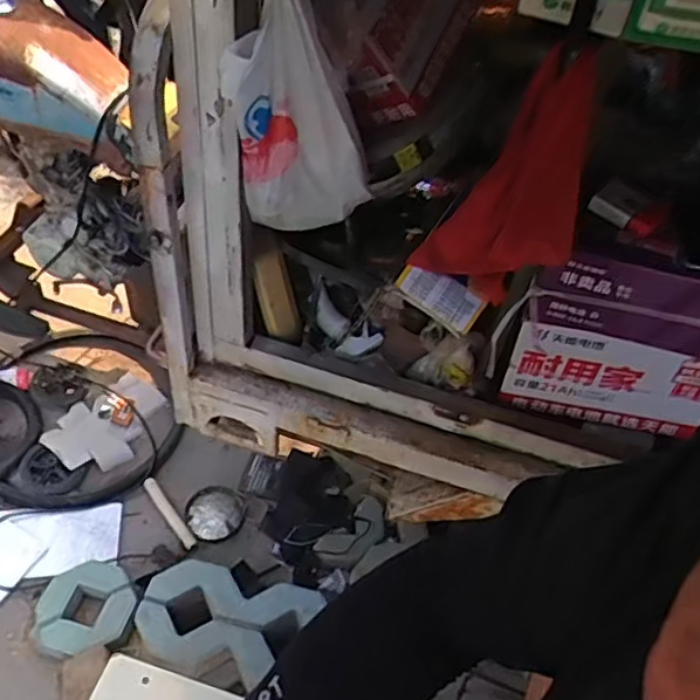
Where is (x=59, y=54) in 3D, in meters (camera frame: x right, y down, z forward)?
(-0.581, -0.591, 1.359)

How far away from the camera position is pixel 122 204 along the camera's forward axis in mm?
1581

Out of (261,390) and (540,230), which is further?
(261,390)

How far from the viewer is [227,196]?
95.1cm

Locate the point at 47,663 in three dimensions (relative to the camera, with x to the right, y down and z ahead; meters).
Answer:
(-0.642, 0.664, 1.443)

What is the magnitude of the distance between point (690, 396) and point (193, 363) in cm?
79.7

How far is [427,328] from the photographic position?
1.086 metres

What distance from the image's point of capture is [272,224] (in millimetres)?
1033

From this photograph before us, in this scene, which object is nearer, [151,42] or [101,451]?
[151,42]

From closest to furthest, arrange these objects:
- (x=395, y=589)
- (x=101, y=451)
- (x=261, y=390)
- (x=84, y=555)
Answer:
(x=395, y=589) → (x=261, y=390) → (x=84, y=555) → (x=101, y=451)

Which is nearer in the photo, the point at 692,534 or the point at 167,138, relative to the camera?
the point at 692,534

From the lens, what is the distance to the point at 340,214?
3.266 feet

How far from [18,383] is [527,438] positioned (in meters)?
1.427

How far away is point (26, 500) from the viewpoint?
66.29 inches

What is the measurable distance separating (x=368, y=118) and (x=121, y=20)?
0.837 metres

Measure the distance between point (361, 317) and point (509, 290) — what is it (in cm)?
29.2

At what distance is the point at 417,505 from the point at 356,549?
16.49 inches

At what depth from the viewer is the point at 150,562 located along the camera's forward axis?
1.614m

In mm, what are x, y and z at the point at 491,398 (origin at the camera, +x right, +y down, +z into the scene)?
(234, 81, 1127)

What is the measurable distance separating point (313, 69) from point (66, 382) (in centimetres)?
137.3

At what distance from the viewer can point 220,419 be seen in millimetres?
1226

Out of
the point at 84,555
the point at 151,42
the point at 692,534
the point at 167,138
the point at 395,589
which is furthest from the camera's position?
the point at 84,555

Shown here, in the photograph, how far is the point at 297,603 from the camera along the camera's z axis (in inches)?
53.25
